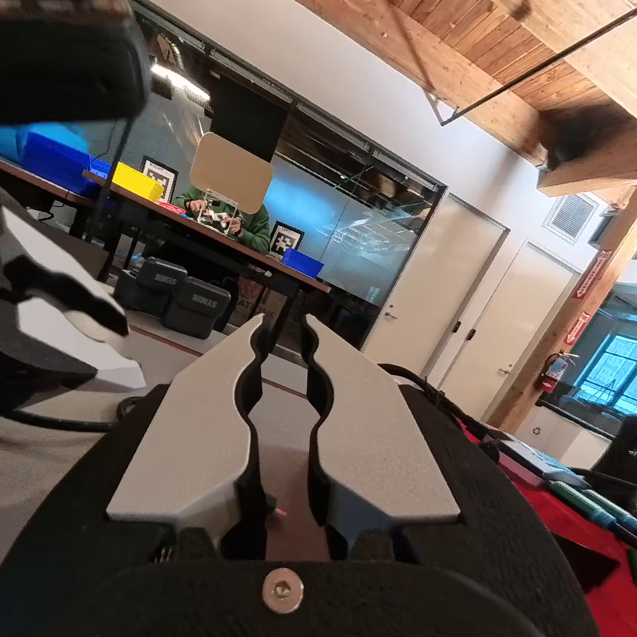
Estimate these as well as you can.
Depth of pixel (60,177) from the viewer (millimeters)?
1536
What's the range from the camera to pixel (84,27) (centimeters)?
8.1
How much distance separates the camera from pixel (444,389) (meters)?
4.759
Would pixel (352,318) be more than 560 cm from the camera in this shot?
Nope.
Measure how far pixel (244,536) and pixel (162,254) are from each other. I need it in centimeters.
193.7
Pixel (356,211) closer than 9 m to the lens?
Yep.
